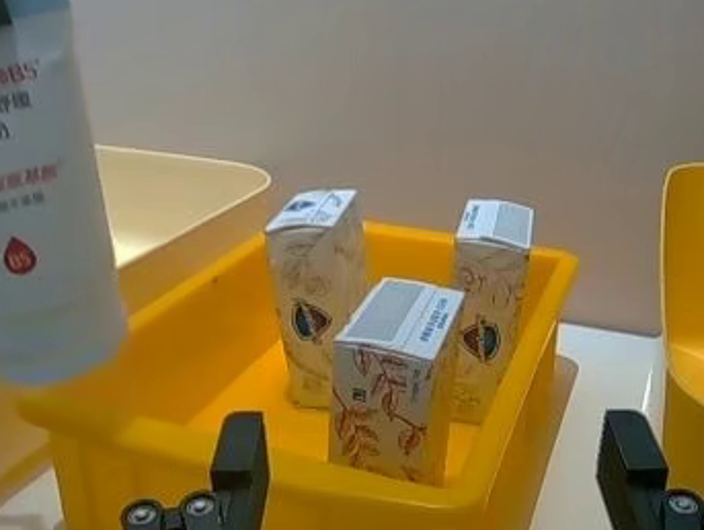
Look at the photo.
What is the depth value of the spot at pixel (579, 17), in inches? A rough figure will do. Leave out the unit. 18
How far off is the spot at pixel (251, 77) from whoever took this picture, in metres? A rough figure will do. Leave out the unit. 0.56
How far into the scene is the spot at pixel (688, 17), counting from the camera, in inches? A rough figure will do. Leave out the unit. 17
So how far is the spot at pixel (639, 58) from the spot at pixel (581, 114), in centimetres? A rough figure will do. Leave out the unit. 5
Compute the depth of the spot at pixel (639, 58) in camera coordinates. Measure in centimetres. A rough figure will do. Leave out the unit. 46
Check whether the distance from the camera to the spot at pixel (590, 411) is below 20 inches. Yes.
